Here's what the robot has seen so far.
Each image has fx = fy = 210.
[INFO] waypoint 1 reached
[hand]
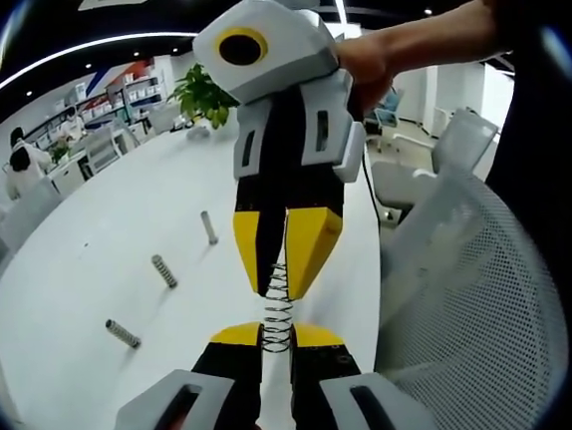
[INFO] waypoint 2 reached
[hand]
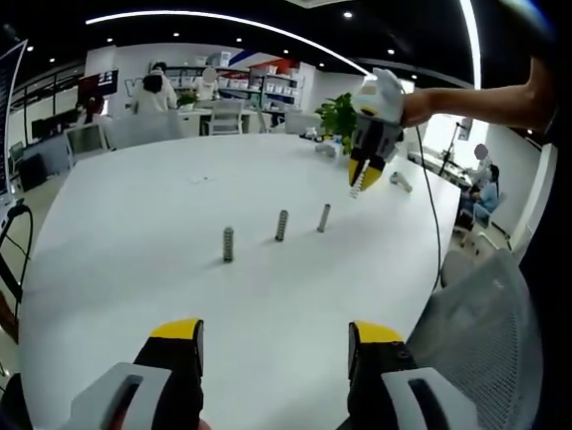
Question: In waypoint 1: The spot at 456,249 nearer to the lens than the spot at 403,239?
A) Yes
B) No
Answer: A

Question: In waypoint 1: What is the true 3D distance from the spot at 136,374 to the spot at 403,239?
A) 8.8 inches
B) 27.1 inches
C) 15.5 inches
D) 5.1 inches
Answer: C

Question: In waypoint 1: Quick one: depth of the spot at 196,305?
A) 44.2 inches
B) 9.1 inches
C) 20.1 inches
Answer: B

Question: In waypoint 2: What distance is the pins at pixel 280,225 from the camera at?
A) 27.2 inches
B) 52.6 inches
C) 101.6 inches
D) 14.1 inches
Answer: D

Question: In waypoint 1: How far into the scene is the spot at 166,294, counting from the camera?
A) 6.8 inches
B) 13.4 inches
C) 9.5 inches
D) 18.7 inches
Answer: C

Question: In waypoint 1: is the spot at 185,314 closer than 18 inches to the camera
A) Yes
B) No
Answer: A

